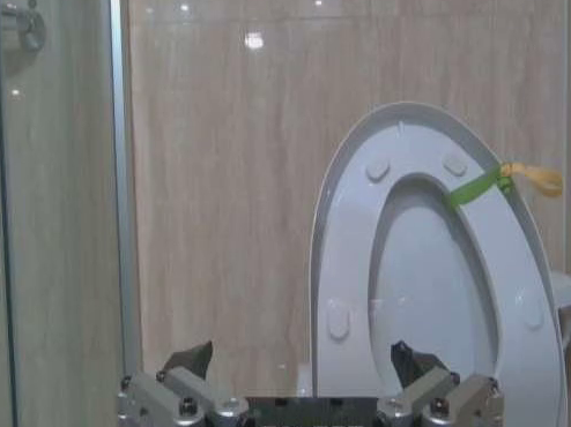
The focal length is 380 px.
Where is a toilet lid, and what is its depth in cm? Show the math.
Location: (447, 281)
Edge pixels: (310, 290), (549, 285)
Size in pixels = sqrt((549 - 310)^2 + (290 - 285)^2) = 239 px
Physical size: about 37.7 cm
Distance = focal length * physical size / size in pixels = 380 * 37.7 / 239 = 59.9 cm
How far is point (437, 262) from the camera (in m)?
0.66
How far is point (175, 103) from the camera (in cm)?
95.2
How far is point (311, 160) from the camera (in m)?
0.94
